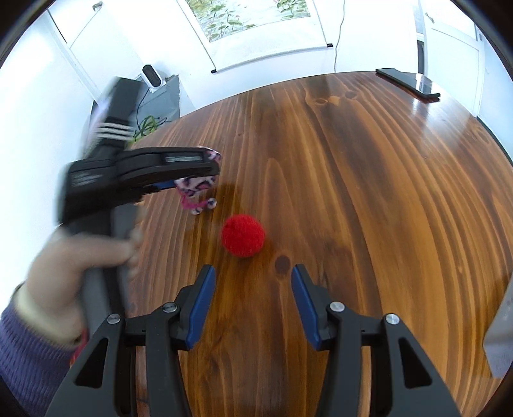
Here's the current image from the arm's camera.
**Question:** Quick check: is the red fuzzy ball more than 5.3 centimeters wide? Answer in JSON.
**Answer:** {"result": false}

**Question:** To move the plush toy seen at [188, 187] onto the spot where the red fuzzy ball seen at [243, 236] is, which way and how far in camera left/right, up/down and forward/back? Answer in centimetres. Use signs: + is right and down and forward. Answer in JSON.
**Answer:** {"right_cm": 6.8, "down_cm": 5.3, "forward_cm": -4.9}

